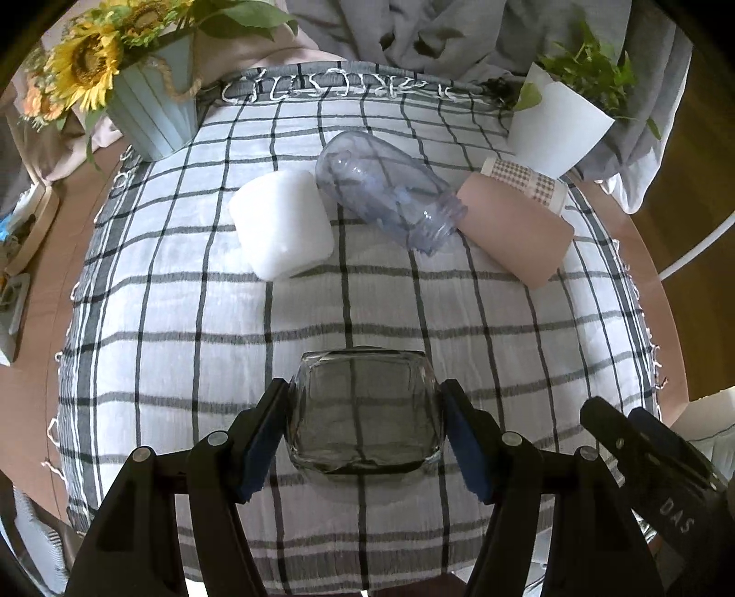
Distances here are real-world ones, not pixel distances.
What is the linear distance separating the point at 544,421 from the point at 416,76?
1.625 feet

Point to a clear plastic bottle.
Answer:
(386, 191)

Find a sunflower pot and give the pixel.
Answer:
(152, 110)

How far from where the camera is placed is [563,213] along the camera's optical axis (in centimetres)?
29.7

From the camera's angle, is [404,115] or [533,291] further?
[404,115]

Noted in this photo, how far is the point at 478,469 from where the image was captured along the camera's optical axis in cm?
6.7

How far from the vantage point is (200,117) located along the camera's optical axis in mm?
295

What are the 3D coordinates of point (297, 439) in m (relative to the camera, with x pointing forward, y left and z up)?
(0.089, 0.023, -0.044)

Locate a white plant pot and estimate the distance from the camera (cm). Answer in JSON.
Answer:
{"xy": [556, 120], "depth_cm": 23.3}

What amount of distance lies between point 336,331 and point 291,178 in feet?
0.37

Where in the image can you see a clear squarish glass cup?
(363, 413)

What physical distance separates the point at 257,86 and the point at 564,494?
51.9 centimetres

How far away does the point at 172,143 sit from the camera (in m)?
0.26

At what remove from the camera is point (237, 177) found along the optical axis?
25.6 centimetres

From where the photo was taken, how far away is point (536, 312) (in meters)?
0.23

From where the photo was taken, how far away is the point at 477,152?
316 mm

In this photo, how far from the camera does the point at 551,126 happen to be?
0.25m

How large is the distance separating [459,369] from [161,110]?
1.370 feet

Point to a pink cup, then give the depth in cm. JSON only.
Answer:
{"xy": [515, 230], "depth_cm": 20.0}

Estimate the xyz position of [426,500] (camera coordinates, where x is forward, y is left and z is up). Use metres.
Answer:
(0.165, -0.044, -0.134)

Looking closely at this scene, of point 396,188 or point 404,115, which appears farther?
point 404,115

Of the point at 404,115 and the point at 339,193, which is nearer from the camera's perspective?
the point at 339,193

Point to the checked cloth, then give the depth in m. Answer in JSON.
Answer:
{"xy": [184, 299], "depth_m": 0.202}
